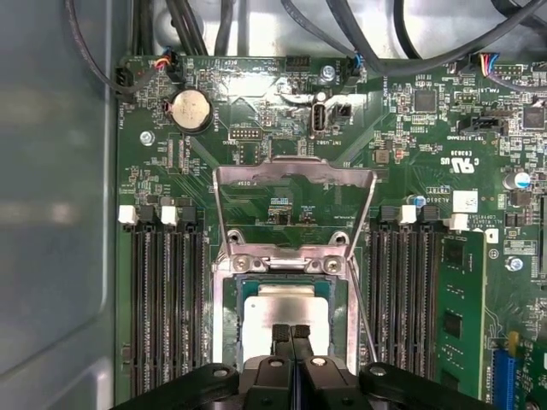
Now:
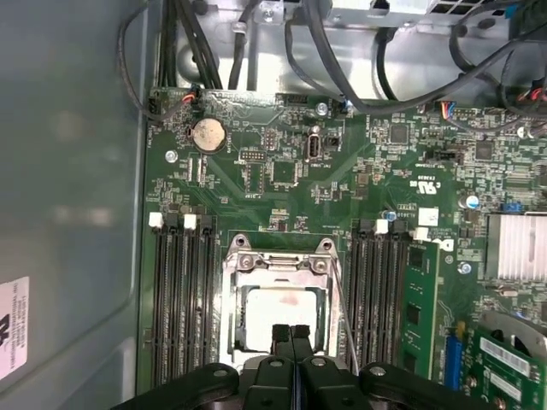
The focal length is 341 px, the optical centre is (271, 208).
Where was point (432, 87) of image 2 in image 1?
[464, 41]
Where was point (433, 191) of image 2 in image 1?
[471, 170]
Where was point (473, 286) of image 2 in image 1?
[526, 286]
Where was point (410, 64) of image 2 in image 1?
[435, 16]
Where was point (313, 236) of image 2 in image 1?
[322, 229]
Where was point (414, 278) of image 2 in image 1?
[452, 279]
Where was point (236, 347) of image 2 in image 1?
hidden
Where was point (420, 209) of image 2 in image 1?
[455, 192]
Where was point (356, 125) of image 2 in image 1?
[371, 92]
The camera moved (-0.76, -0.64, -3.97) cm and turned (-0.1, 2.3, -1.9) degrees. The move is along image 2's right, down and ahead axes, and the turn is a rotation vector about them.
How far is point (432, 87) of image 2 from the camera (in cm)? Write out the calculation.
In image 1: (464, 41)
Lens distortion: small
With the camera's turn undone = (464, 41) rotated by (0.1, -2.3, 1.9) degrees = (452, 50)
Disparity in y = 50 - 87 = -37 px
Pixels from centre = 50 - 208 = -158 px
Depth = (focal length · move down - pixels from centre · move ahead) / disparity = (341 · (-0.64) - (-158) · (-3.97)) / (-37) = (-218.24 - 627.26) / (-37) = -845.5 / (-37) = 22.9 cm
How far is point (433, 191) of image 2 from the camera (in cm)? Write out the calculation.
In image 1: (471, 170)
Lens distortion: small
With the camera's turn undone = (471, 170) rotated by (0.1, -2.3, 1.9) degrees = (454, 177)
Disparity in x = 454 - 433 = 21 px
Pixels from centre = 454 - 271 = 183 px
Depth = (focal length · move right - pixels from centre · move ahead) / disparity = (341 · (-0.76) - 183 · (-3.97)) / 21 = (-259.16 - (-726.51)) / 21 = 467.35 / 21 = 22.3 cm
